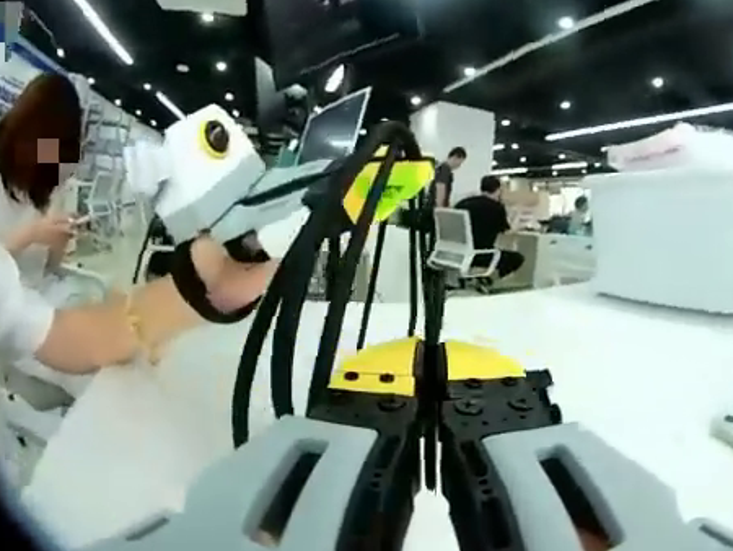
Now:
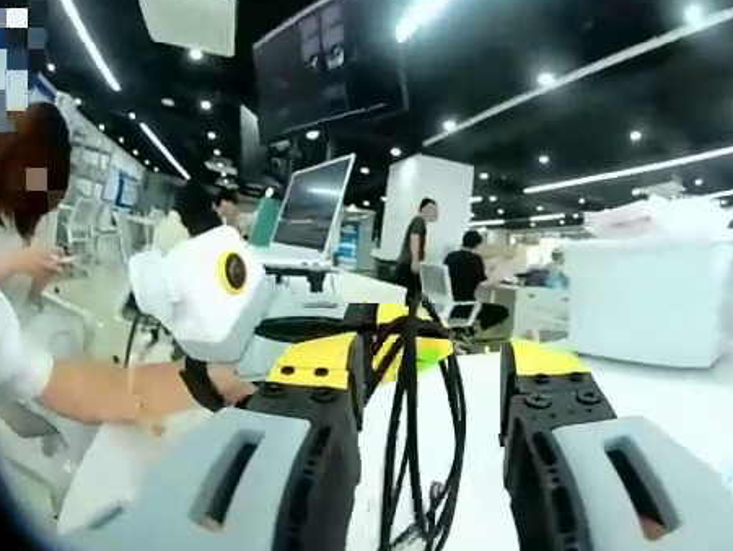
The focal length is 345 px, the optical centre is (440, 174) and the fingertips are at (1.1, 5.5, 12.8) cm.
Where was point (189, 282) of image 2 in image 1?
[174, 157]
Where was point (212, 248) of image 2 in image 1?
[194, 120]
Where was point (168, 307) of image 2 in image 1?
[156, 188]
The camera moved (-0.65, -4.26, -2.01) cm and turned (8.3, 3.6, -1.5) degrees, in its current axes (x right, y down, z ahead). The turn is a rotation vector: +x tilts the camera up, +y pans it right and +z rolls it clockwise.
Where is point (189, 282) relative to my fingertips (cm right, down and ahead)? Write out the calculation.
In image 1: (174, 157)
Lens distortion: too large to triangulate
Estimated depth ≈ 14.7 cm
Right of the camera ≈ -13.9 cm
Down from the camera ≈ 6.0 cm
From the fingertips = (right, down, depth) - fingertips = (-13.9, 6.0, 14.7) - (1.1, 5.5, 12.8) = (-15.0, 0.5, 1.9) cm
Between the fingers? no
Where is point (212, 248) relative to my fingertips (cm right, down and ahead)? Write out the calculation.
In image 1: (194, 120)
Lens distortion: too large to triangulate
Estimated depth ≈ 16.6 cm
Right of the camera ≈ -13.3 cm
Down from the camera ≈ 4.4 cm
From the fingertips = (right, down, depth) - fingertips = (-13.3, 4.4, 16.6) - (1.1, 5.5, 12.8) = (-14.4, -1.1, 3.8) cm
Between the fingers? no
